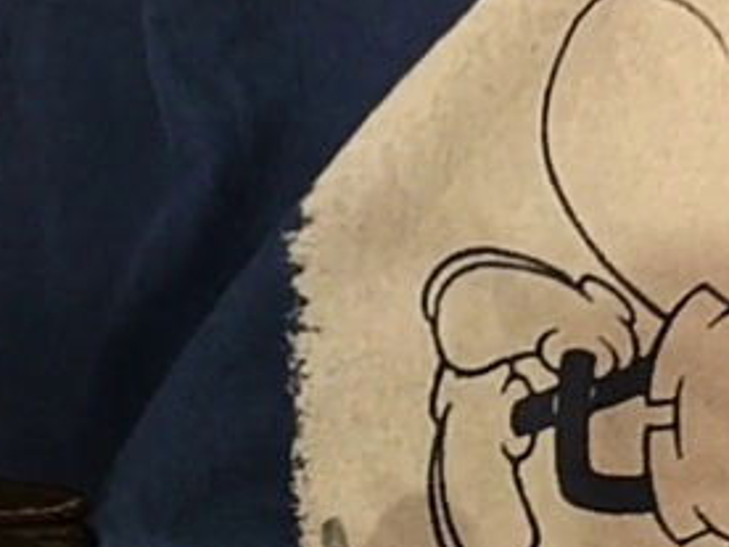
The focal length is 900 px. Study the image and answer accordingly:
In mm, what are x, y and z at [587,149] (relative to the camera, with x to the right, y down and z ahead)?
(37, -21, 146)

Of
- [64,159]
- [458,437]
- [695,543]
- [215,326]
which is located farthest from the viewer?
[64,159]

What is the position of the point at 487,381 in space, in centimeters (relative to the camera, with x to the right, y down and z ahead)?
(2.1, 1.8, 15.0)

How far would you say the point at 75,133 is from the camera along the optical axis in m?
0.207

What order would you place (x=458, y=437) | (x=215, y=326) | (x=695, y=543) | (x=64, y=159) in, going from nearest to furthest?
(x=695, y=543) → (x=458, y=437) → (x=215, y=326) → (x=64, y=159)

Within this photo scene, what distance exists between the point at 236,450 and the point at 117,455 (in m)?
0.034

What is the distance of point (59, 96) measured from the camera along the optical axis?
0.692 ft

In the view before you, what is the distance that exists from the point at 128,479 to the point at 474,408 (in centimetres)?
8.2

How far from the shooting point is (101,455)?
0.192 meters

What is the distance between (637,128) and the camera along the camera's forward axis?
0.142m

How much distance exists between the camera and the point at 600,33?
0.146 metres

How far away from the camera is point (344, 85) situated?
17.0 centimetres

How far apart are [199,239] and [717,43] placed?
0.108 metres

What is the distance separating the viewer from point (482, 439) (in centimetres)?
14.9

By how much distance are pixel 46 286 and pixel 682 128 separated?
0.483ft

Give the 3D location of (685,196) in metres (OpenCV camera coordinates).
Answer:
(0.051, -0.012, 0.137)

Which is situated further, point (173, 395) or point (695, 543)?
point (173, 395)

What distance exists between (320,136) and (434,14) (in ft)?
0.104

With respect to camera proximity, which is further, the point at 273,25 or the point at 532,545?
the point at 273,25

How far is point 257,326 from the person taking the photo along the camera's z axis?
0.174 metres

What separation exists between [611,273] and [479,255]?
2.4 cm

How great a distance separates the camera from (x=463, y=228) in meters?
0.155

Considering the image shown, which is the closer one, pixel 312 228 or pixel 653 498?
pixel 653 498
